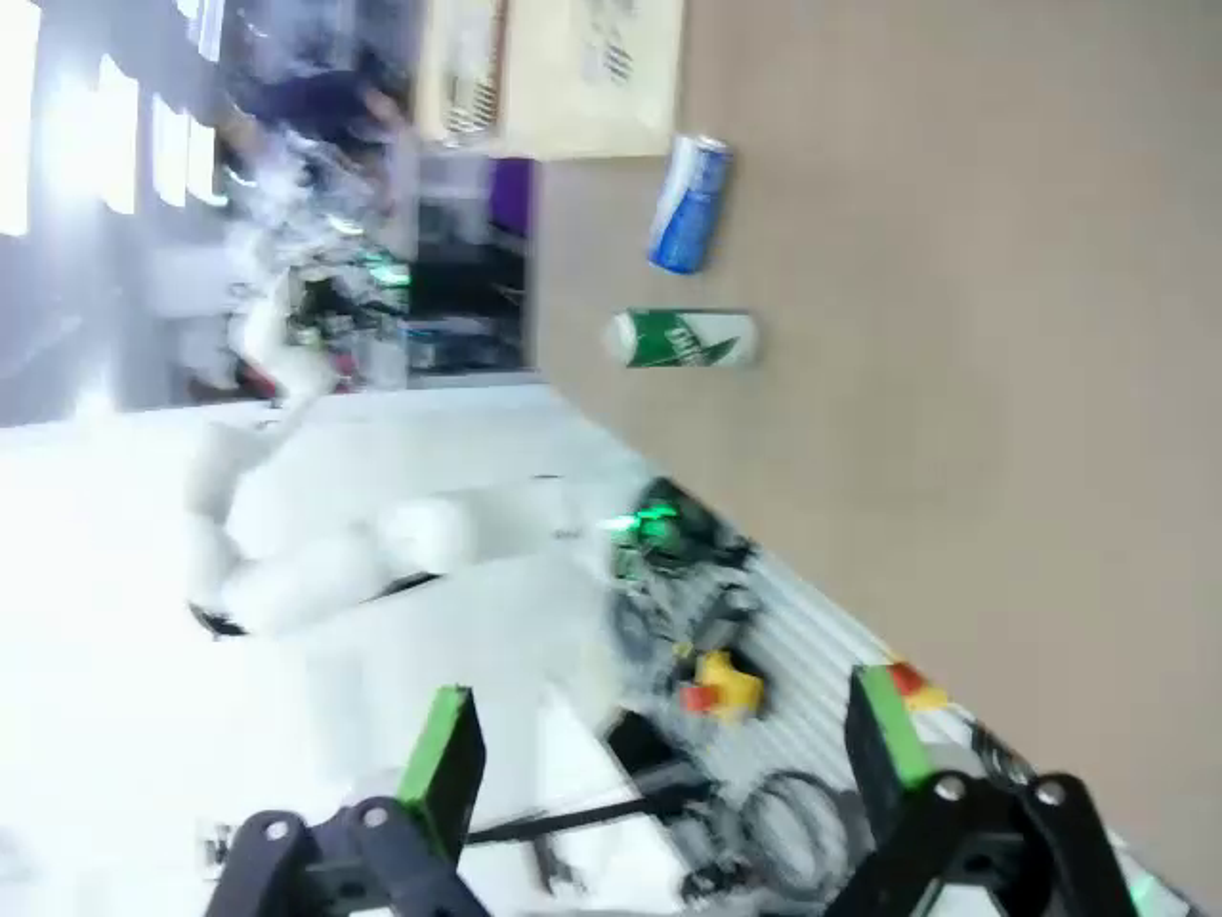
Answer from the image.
I'd like to know the width of the green can.
1) 5.1 centimetres 2) 3.0 centimetres
-> 1
i need the depth for the green can
1) 112.1 centimetres 2) 29.8 centimetres 3) 57.8 centimetres
-> 3
